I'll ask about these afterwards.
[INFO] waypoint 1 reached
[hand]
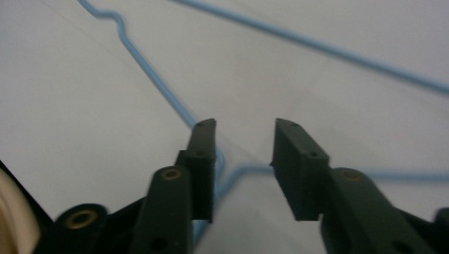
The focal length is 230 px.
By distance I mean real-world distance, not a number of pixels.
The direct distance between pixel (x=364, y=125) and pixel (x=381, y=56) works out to 52 millimeters.
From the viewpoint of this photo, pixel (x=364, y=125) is 144 millimeters away.
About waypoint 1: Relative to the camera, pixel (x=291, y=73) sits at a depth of 159 millimeters.
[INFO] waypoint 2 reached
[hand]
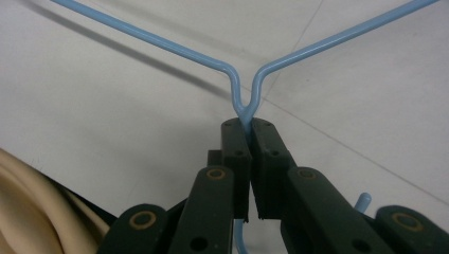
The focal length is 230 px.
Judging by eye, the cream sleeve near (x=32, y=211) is 191 millimeters from the camera.
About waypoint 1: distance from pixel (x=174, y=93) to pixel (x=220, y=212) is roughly 86 millimeters
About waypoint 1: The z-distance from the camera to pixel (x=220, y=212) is 138 millimeters.
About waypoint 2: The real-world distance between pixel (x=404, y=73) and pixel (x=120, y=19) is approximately 163 millimeters.
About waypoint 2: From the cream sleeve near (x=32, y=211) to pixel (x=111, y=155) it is 118 millimeters.
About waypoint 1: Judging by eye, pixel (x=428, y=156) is 134 millimeters from the camera.
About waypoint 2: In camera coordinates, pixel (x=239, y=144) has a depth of 80 millimeters.
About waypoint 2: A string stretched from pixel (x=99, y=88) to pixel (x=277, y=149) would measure 115 millimeters.
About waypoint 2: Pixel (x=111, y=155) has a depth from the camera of 140 millimeters.
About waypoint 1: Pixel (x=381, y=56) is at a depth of 156 millimeters.
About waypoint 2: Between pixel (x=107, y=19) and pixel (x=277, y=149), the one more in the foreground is pixel (x=277, y=149).
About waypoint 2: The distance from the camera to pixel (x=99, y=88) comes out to 137 millimeters.
